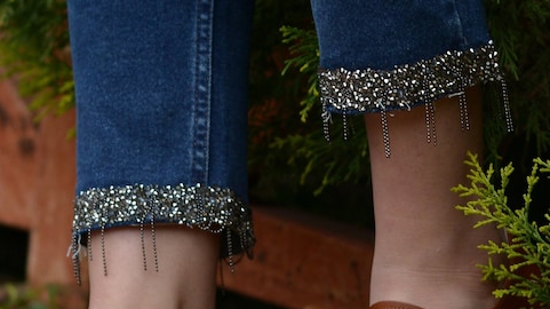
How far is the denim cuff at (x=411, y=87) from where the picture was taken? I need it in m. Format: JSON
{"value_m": 1.027}
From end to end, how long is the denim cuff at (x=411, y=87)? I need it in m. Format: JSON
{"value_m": 0.117}
